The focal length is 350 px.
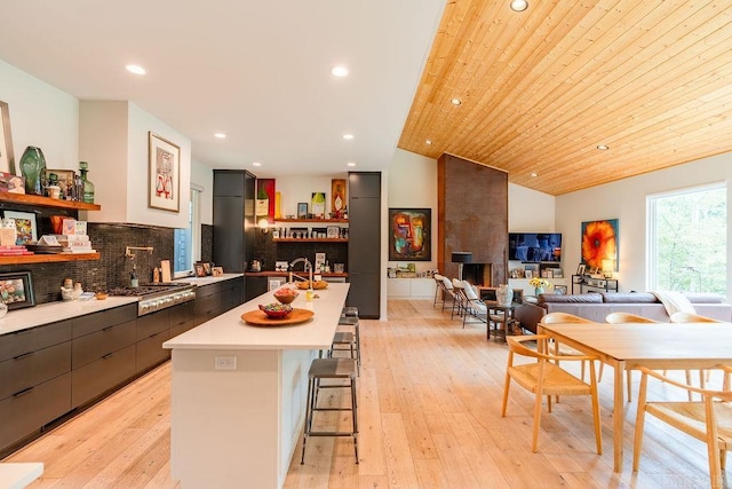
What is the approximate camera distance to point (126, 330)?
3.25m

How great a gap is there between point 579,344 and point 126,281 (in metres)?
4.40

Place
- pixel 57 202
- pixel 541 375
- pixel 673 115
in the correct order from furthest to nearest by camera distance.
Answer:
1. pixel 673 115
2. pixel 57 202
3. pixel 541 375

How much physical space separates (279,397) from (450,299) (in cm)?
710

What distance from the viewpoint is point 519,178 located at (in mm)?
8688

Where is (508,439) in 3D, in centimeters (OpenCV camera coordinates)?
(101, 138, 252)

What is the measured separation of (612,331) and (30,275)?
463cm

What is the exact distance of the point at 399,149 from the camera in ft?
30.7

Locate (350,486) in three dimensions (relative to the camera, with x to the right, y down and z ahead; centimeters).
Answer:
(-9, 138, 202)

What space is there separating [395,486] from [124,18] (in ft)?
10.6

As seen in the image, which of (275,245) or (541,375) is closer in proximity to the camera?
(541,375)

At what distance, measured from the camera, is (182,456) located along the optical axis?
74.5 inches

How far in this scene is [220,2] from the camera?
2.03 m

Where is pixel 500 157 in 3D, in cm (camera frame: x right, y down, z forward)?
(288, -187, 761)

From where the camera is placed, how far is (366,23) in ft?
7.26

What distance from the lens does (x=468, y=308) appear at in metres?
6.78

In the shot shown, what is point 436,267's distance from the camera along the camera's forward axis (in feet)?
30.7

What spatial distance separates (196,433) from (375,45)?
8.64 feet

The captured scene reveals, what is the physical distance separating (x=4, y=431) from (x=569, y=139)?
720 cm

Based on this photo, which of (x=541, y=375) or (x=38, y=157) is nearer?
(x=541, y=375)

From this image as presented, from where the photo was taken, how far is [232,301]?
19.2 feet

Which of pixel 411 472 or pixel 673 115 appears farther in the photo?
pixel 673 115

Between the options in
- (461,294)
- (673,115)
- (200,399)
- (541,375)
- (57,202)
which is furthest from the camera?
(461,294)
